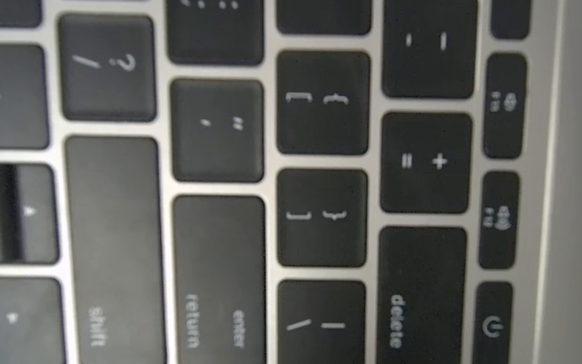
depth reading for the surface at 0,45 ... 80 mm.
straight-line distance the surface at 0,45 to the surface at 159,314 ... 47 mm.
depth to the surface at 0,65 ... 80 mm.
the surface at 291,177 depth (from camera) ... 77 mm.
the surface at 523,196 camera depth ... 74 mm.
